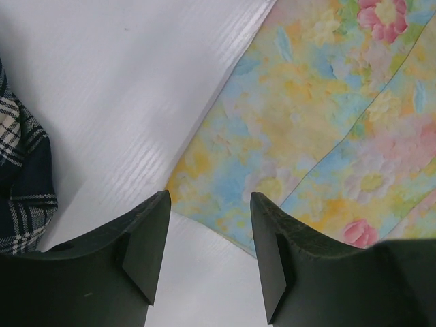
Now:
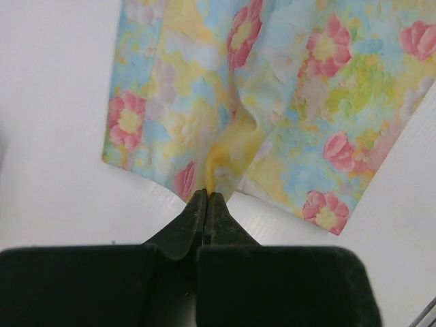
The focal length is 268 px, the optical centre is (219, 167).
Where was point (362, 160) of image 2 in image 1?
hidden
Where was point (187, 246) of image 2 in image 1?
on the gripper
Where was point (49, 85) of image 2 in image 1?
[140, 133]
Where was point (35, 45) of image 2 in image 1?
[136, 91]
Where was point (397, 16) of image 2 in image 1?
out of view
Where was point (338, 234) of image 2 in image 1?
hidden
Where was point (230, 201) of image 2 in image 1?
hidden
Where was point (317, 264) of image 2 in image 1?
on the gripper
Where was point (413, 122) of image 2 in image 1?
out of view
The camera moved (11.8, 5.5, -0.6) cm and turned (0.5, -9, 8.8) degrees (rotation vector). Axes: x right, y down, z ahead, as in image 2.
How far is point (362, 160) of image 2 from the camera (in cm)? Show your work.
Match in image 1: hidden, so can't triangulate
Depth by eye ≈ 23.8 cm
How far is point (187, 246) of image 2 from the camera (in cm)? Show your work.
Match in image 1: it moves with the camera, so can't triangulate
Depth by eye ≈ 7.4 cm
